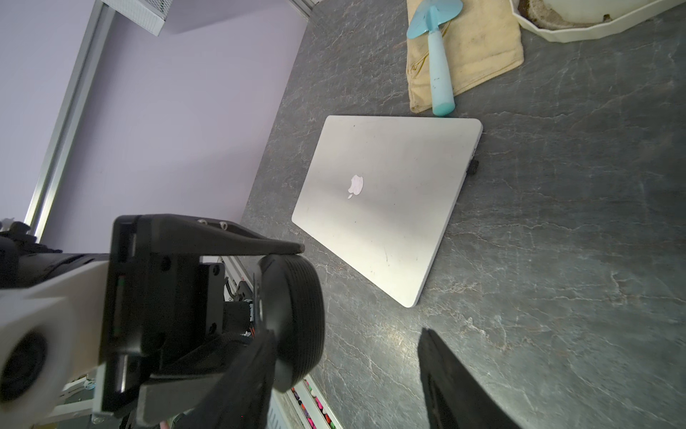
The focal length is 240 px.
[request] The small black stub seen at (473, 166) — depth? Give it in cm. Number only.
[reply] 26.3
[request] How much more distant from the viewpoint is the closed silver laptop seen at (382, 201) than the surface at (137, 358)? Give it in cm. Number only.
[reply] 21.1
[request] What distance separates the surface at (281, 363) from the camera? Give it in cm. Number only.
[reply] 10.7
[request] Tell me if the surface at (327, 359) is beyond 20 cm from the camera. (yes/no)
[reply] Yes
[request] Would the surface at (166, 389) be farther from the viewpoint than the surface at (565, 102)? (yes/no)
[reply] No
[request] In this picture, how far from the camera is the surface at (281, 360)? Give it in cm. Number only.
[reply] 10.8
[request] depth from camera for the surface at (184, 142)
Give it in cm. Number only.
[reply] 60.7
